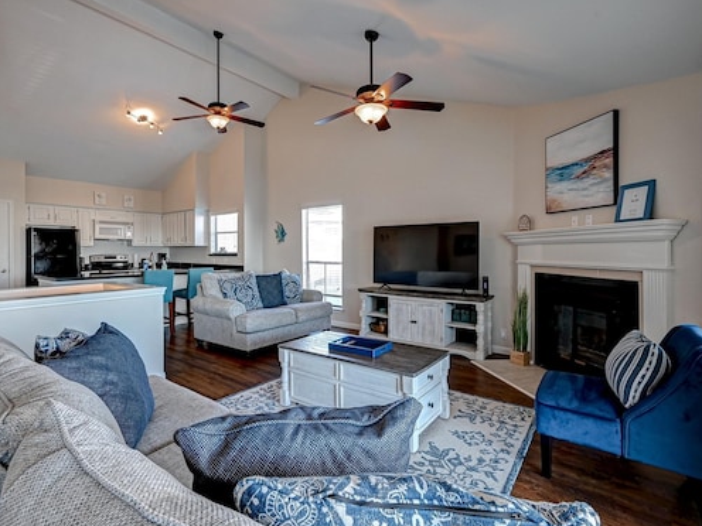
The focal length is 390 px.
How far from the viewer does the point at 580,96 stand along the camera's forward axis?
3780mm

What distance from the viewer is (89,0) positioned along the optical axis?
3407 mm

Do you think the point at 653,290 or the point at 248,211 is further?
the point at 248,211

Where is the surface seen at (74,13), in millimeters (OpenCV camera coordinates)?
(-2945, -2655, 3838)

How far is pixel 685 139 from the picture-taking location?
10.3 ft

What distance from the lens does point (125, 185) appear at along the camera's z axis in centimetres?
725

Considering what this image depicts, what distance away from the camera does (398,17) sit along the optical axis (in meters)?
2.95

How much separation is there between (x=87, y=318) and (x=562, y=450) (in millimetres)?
3438

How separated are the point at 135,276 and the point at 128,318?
11.5 feet

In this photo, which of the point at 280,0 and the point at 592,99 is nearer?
the point at 280,0

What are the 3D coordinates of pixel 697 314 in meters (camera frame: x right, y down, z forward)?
(2.46, 0.37, 3.08)

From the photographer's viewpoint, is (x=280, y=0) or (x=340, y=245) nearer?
(x=280, y=0)

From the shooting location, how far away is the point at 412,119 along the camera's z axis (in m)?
5.18

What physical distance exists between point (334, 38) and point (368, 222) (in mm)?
2592

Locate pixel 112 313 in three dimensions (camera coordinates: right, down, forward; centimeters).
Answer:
(-197, 41, 306)

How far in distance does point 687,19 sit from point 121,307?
427cm

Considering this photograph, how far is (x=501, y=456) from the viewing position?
2441 millimetres

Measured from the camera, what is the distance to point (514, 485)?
2.17 m

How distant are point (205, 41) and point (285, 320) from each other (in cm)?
352

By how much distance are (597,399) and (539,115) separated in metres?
3.08

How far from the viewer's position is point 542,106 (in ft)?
13.7

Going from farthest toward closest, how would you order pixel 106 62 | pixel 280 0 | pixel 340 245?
pixel 340 245 > pixel 106 62 > pixel 280 0

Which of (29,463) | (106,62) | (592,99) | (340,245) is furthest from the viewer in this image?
(340,245)
